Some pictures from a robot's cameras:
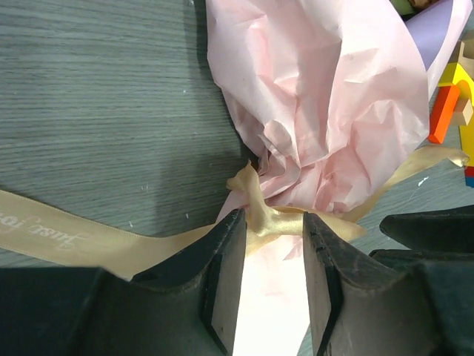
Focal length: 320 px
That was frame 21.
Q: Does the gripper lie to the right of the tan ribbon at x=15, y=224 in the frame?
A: Yes.
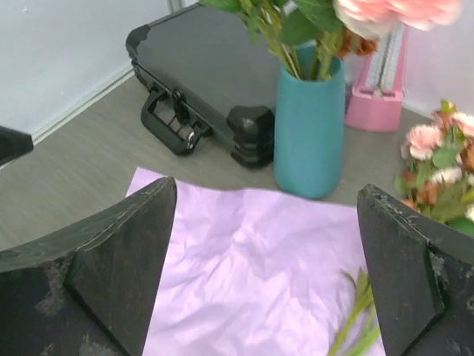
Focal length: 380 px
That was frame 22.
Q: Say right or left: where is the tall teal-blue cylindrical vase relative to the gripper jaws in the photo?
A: Right.
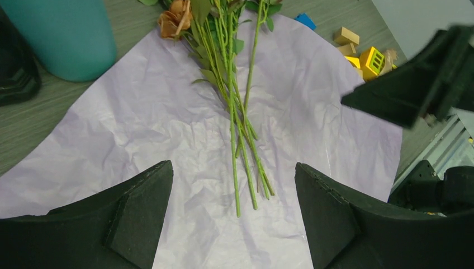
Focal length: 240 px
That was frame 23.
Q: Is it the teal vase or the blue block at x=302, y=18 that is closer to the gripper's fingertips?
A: The teal vase.
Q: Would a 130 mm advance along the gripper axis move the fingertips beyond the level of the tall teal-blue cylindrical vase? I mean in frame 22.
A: No.
